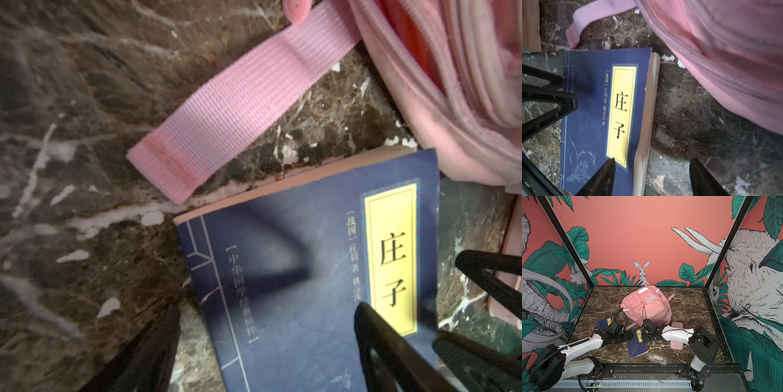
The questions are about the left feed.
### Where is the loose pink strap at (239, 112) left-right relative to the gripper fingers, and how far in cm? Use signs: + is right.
-0.9

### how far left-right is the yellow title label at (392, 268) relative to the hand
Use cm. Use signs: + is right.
+7.3

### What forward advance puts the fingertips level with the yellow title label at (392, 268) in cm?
2.9

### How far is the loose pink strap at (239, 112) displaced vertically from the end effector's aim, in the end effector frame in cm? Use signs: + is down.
-7.5

